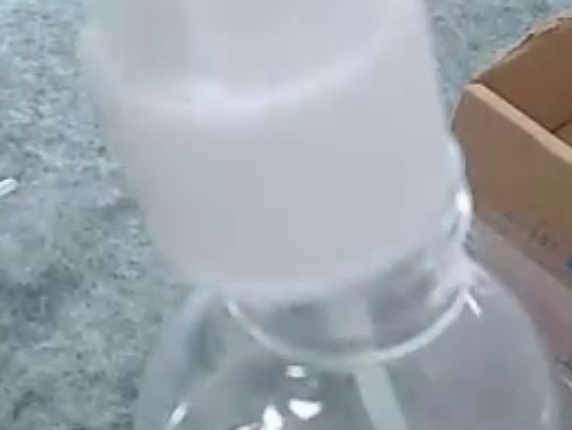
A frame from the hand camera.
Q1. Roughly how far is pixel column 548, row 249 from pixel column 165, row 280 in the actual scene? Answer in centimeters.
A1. 9.8 centimeters

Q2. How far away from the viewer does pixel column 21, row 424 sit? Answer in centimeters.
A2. 21.7 centimeters

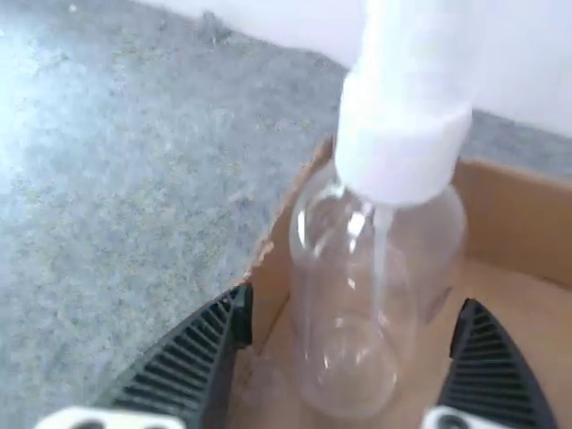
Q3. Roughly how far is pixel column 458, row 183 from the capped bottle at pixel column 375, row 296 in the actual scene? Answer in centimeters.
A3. 9.6 centimeters

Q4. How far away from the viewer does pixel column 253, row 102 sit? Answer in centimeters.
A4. 29.7 centimeters

